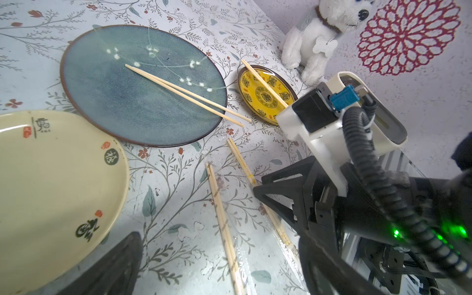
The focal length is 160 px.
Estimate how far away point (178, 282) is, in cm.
15.7
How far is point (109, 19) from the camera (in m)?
0.28
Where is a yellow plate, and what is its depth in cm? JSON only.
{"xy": [64, 171], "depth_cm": 16.0}
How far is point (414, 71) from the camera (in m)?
0.42
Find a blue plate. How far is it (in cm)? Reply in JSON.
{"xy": [135, 110], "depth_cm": 21.0}
